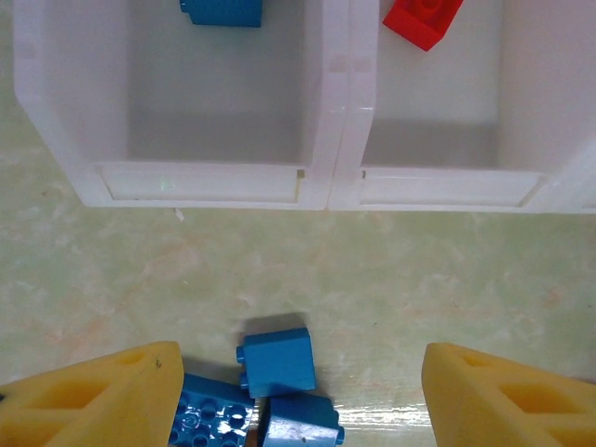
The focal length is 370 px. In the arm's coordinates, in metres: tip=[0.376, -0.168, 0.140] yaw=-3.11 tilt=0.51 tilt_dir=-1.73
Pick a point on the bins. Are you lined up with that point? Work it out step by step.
Bins: at (334, 112)
Spot straight below the gripper: (281, 270)
Gap right in the image ≈ 0.016 m
Gap up in the image ≈ 0.073 m
Image right, in the arm's axes = (cos(yaw), sin(yaw)) = (cos(-3.11), sin(-3.11)) = (-1.000, -0.032)
Image up, in the arm's axes = (-sin(yaw), cos(yaw)) = (0.032, -1.000)
Move = gap right · image right + gap up · image up = 0.016 · (-1.000, -0.032) + 0.073 · (0.032, -1.000) = (-0.014, -0.074) m
New position = tip + move = (0.376, -0.168) + (-0.014, -0.074) = (0.362, -0.242) m
Length of the move = √((-0.014)² + (-0.074)²) = 0.075 m
Lined up (within 0.02 m)? 0.075 ≥ 0.02, so no
